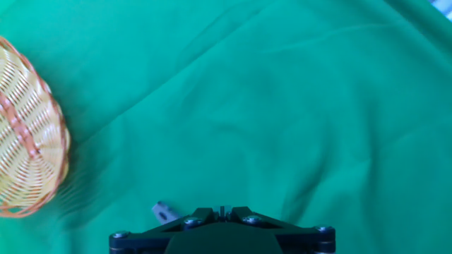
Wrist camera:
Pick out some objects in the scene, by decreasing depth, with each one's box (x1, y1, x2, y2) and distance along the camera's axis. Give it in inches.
1. wicker basket: [0, 37, 70, 218], 14.1 in
2. gray plastic object: [152, 202, 181, 224], 13.3 in
3. green cloth: [0, 0, 452, 254], 12.6 in

